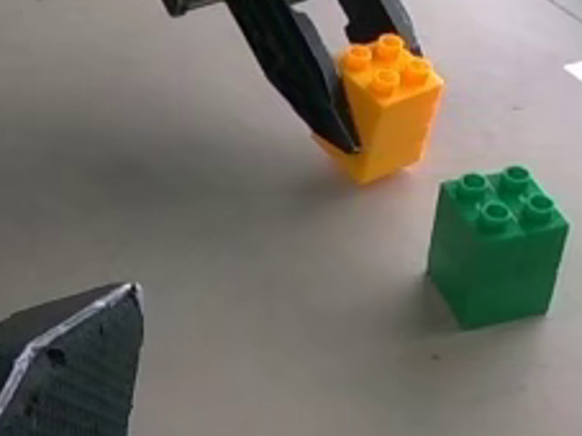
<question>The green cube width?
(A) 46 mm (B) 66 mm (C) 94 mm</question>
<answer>A</answer>
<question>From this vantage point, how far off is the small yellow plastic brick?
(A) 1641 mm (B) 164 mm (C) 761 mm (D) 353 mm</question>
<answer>D</answer>
